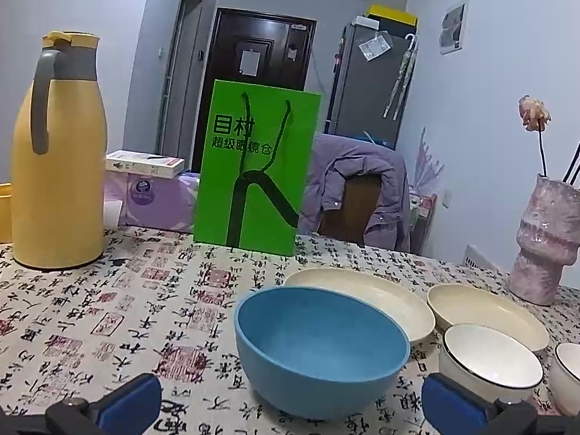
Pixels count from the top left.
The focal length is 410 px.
Prompt: Estimate the green paper bag at x=259, y=130's real width, not how big it looks in the image. Give it in meters.
Response: Around 0.173 metres.

Prompt: How big is the green paper bag at x=259, y=130 along its longest side? Give it in meters.
Response: Around 0.273 metres.

